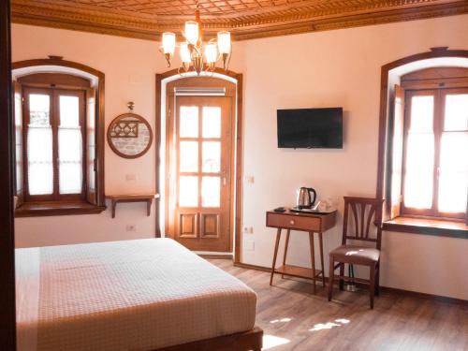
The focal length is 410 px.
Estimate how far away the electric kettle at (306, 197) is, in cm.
442.2
